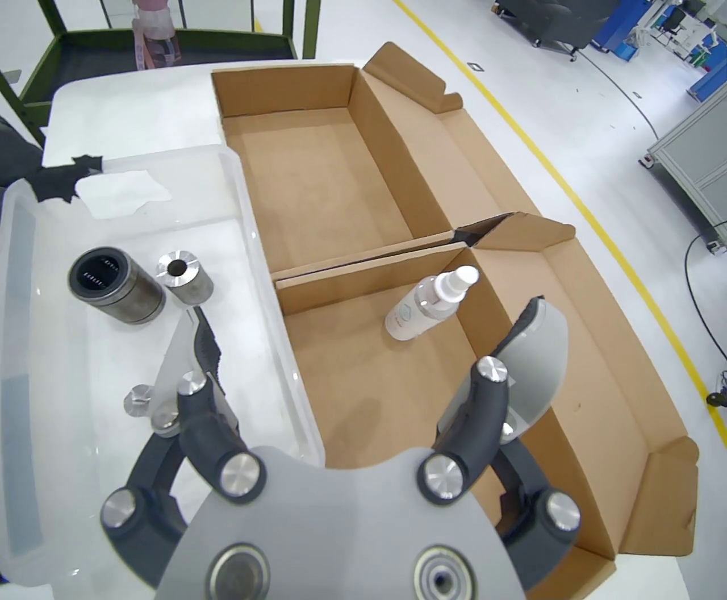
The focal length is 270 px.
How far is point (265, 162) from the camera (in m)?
0.38
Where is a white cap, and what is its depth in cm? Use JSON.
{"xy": [450, 286], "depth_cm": 20.4}
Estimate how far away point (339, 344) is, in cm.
29.9
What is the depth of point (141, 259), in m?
0.30
